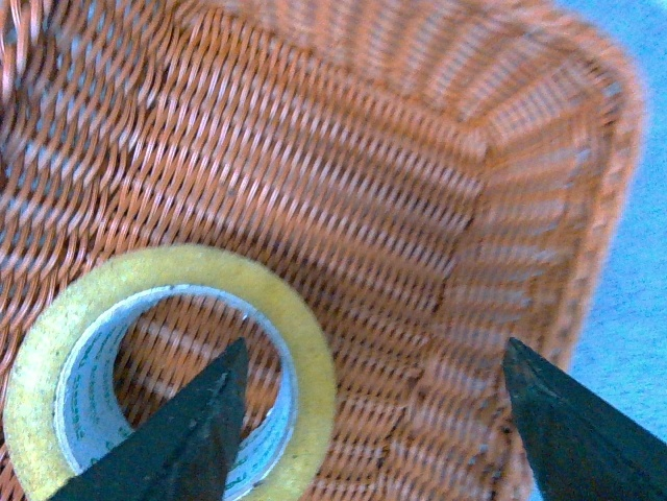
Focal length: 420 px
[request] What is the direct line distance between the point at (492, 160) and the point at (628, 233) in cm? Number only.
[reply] 11.2
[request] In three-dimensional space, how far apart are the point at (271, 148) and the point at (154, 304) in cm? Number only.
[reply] 9.1
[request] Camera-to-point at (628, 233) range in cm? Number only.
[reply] 25.8
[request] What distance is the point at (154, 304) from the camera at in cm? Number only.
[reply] 18.6
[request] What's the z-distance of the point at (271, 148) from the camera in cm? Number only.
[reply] 20.4
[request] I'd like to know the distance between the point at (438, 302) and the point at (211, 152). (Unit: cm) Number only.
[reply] 13.7
